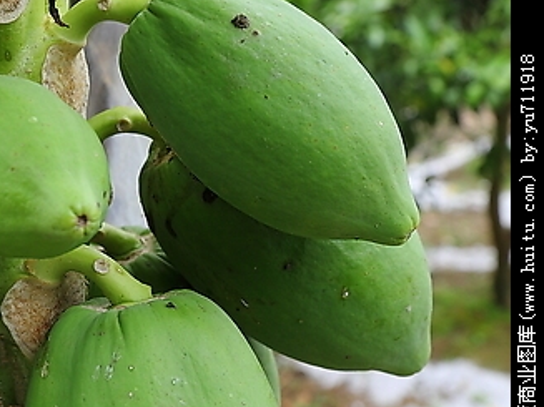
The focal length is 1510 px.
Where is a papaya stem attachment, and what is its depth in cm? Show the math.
Location: (92, 271)
Endpoints: (27, 259), (150, 289)
Size in pixels = sqrt((150 - 27)^2 + (289 - 259)^2) = 127 px
Physical size: about 6.2 cm
Distance from the camera = focal length * physical size / size in pixels = 1510 * 6.2 / 127 = 73.7 cm
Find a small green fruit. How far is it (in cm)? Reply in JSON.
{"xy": [12, 166], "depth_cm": 65.3}
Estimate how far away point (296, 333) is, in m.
0.782
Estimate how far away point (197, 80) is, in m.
0.704
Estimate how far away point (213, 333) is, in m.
0.715
